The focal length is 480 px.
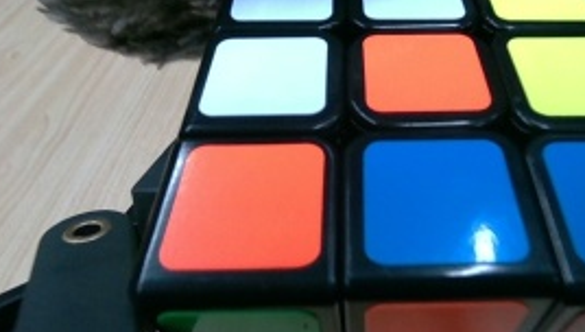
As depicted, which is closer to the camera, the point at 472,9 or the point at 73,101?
the point at 472,9

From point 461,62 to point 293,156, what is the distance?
33 millimetres

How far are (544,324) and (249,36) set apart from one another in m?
0.07

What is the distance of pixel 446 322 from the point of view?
0.06 metres

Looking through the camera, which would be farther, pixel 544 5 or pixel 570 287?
pixel 544 5

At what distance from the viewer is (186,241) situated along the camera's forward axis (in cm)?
6.3

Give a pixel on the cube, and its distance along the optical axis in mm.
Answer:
(442, 158), 65 mm

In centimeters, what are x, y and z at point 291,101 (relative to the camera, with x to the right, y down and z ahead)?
(0.0, -1.0, 7.4)

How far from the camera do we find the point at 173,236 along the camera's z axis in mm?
64

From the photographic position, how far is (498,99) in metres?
0.07

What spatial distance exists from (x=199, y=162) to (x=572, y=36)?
6.7cm

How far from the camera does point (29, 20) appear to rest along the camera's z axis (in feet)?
1.27

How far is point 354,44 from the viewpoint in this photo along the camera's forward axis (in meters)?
0.08

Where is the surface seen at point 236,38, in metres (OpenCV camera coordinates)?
(-0.009, -0.022, 0.084)

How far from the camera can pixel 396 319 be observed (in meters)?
0.06

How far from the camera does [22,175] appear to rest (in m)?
0.28

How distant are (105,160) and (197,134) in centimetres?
21.3

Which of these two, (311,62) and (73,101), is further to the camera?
(73,101)
